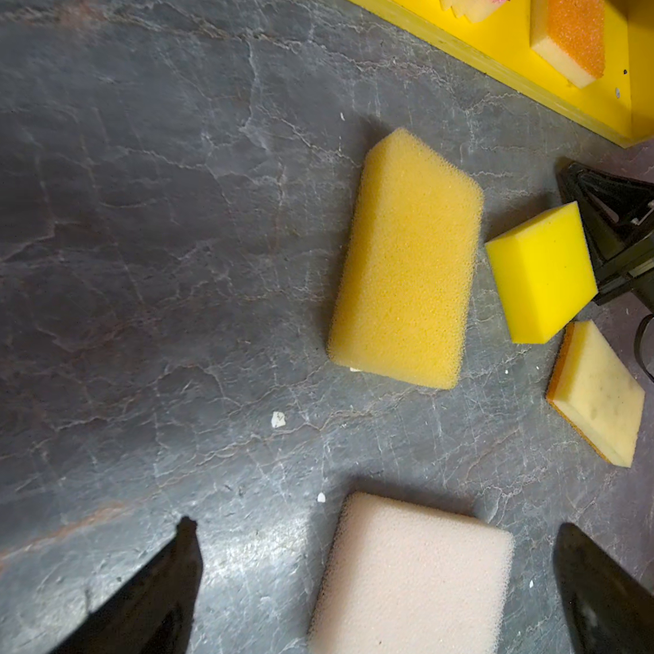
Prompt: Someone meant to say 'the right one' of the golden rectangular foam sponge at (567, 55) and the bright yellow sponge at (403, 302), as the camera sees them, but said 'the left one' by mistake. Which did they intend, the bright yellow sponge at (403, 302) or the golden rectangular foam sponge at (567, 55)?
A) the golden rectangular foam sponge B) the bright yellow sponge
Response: A

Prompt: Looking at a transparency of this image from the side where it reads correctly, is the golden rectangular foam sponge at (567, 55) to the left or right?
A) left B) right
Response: B

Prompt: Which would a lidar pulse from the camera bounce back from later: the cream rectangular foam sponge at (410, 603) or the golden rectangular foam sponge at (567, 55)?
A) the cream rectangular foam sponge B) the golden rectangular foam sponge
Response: B

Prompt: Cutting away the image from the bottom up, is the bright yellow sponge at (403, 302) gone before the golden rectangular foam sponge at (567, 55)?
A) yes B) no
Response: A

